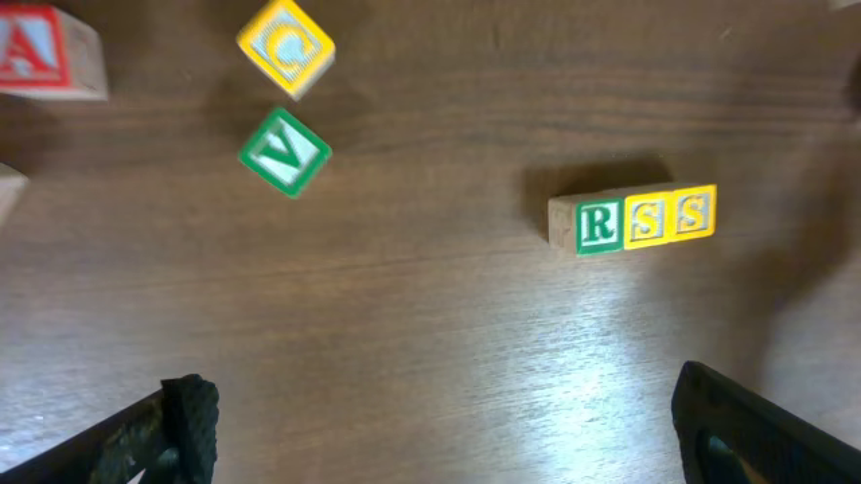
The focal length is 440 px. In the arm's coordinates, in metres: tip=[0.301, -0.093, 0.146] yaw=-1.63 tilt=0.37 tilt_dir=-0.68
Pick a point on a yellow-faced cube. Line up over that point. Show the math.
Yellow-faced cube: at (650, 206)
Where the gripper would land: (368, 258)
Offset right in the picture: about 0.155 m
Offset up in the picture: about 0.031 m
Picture right, in the arm's axes = (cos(yaw), sin(yaw)) = (cos(-1.63), sin(-1.63)) = (-0.059, -0.998)
Picture up, in the arm's axes = (-sin(yaw), cos(yaw)) = (0.998, -0.059)
Move = offset right * picture right + offset up * picture up = 0.155 * (-0.059, -0.998) + 0.031 * (0.998, -0.059) = (0.022, -0.157) m
New position = tip + move = (0.301, -0.093) + (0.022, -0.157) = (0.323, -0.250) m
Length of the move = sqrt(0.022^2 + (-0.157)^2) = 0.159 m
Lined up to begin with (within 0.02 m)? 0.159 >= 0.02, so no
